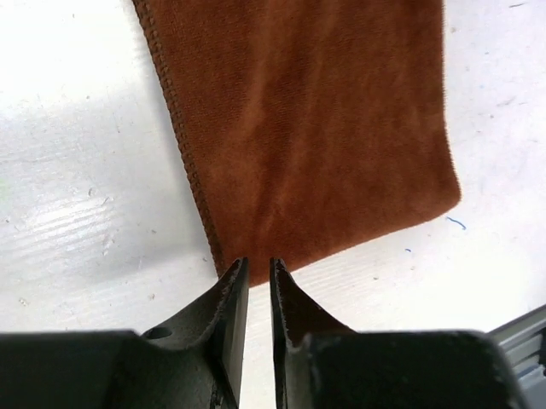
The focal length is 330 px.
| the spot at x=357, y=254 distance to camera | 22.8 cm. |
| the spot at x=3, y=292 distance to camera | 16.3 cm. |
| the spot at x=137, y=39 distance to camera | 14.7 cm. |
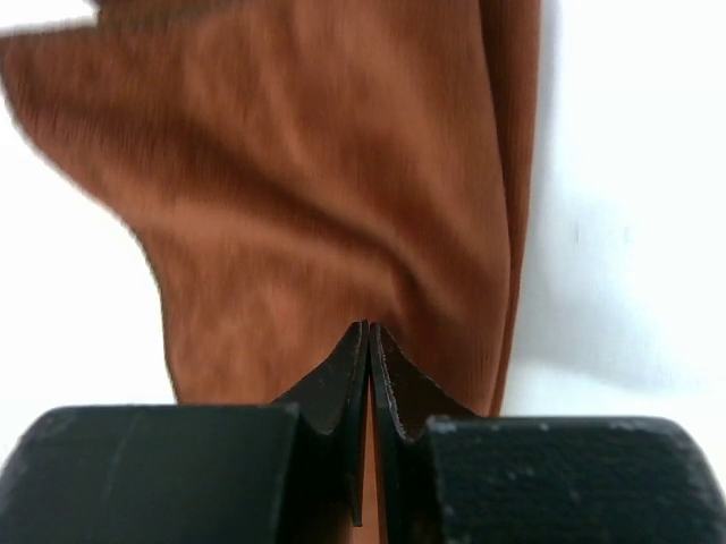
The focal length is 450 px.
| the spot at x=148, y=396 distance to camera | 25.6 cm. |
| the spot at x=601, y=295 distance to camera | 13.6 cm. |
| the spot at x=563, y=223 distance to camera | 13.3 cm. |
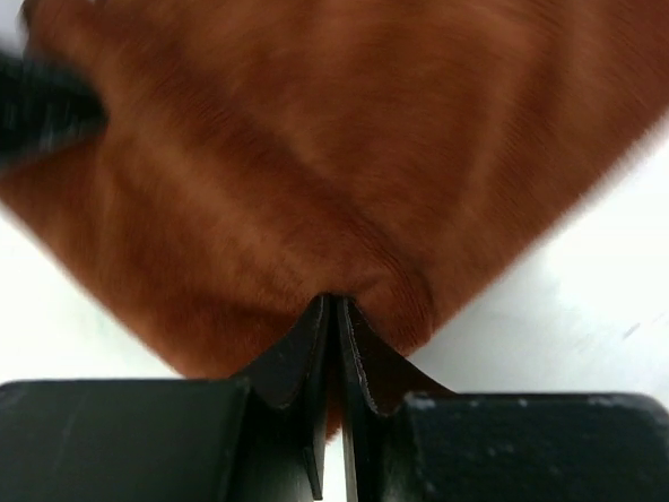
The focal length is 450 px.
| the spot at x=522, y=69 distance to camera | 12.1 cm. |
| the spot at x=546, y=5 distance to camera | 11.6 cm. |
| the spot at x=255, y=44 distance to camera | 14.2 cm. |
